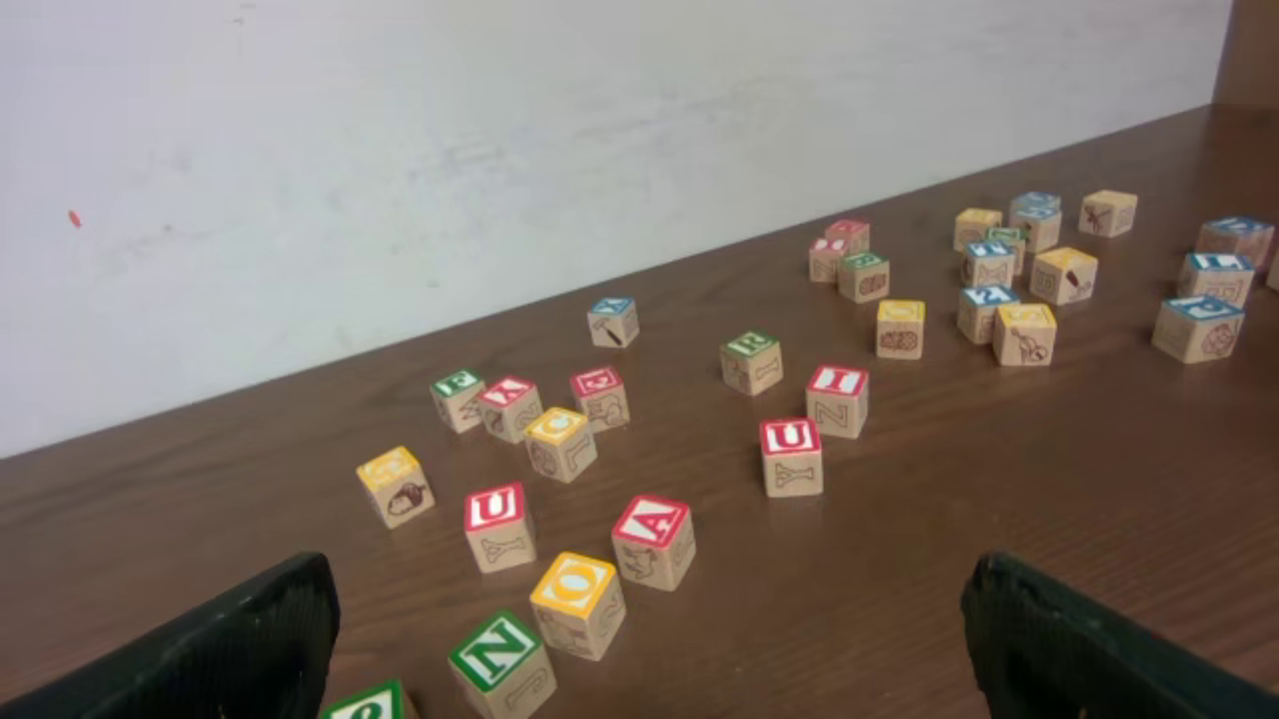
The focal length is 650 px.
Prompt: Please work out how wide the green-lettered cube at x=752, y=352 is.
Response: Around 39mm across.

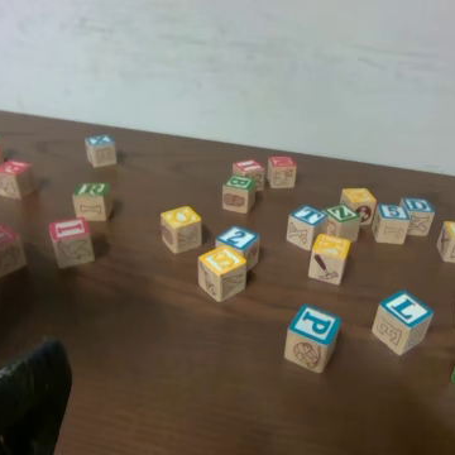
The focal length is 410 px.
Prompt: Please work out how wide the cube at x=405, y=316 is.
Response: Around 43mm across.

